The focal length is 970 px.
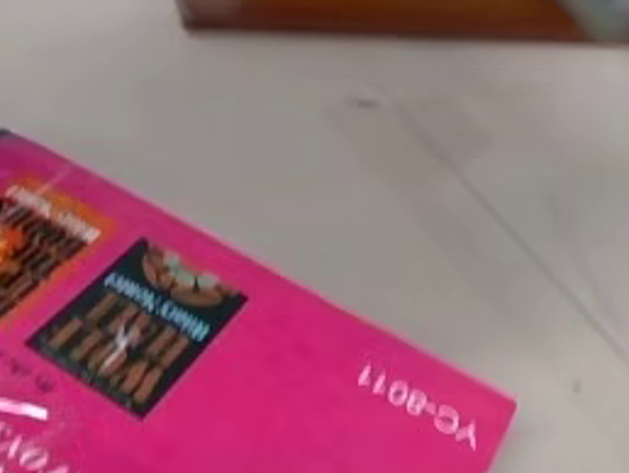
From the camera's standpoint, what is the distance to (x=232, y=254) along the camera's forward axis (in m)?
0.223

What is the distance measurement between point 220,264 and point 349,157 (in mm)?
94

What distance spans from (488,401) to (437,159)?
11.9 centimetres

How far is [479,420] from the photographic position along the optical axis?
0.669 ft

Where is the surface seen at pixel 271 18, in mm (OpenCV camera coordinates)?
(-16, -80, 345)

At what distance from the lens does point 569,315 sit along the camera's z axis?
0.269 m

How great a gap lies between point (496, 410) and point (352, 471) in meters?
0.038

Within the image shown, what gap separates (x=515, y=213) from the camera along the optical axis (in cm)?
30.1

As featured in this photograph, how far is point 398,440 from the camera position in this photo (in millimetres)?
195

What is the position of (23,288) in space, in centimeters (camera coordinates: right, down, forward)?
(-6.1, 1.1, 19.8)

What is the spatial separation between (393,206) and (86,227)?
4.12 inches

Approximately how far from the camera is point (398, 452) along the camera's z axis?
0.631ft

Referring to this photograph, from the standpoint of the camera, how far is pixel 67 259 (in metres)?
0.207

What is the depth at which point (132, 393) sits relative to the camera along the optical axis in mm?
186

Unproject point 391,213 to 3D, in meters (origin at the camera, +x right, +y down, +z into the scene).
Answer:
(0.022, -0.007, 0.285)

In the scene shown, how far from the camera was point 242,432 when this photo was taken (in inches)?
7.34
